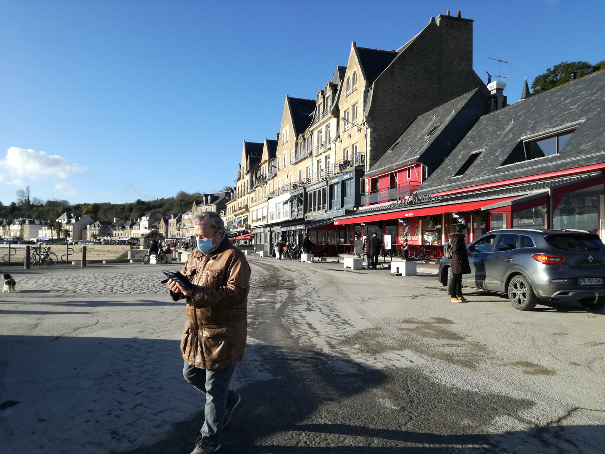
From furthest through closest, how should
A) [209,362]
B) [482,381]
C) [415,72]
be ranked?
[415,72] → [482,381] → [209,362]

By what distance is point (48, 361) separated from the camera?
5.11 m

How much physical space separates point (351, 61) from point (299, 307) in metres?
31.5

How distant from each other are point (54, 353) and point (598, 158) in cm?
1663

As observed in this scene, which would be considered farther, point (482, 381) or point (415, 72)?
point (415, 72)

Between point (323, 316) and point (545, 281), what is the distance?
4036 mm

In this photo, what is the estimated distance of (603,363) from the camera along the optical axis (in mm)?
5176

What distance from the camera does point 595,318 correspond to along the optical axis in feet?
25.8

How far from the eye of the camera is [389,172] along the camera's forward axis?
29969mm

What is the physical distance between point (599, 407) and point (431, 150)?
23.7 meters

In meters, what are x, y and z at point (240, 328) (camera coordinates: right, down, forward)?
(-0.43, 0.71, 3.18)

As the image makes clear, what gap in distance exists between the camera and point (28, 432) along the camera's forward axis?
3324 mm

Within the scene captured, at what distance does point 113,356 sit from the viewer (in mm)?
5387

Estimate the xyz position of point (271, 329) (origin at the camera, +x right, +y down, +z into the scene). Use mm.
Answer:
(-485, 1614, 7141)

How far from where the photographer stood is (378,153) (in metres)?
33.2

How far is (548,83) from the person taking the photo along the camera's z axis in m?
37.6

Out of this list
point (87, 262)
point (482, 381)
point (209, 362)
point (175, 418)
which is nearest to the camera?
point (209, 362)

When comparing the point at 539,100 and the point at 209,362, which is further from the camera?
the point at 539,100

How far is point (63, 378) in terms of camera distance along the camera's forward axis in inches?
178

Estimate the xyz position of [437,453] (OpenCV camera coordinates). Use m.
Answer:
(0.90, 1.52, 3.04)

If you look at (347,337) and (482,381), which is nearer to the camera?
(482,381)

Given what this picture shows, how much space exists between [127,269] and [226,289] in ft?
63.4

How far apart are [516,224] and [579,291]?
35.5ft
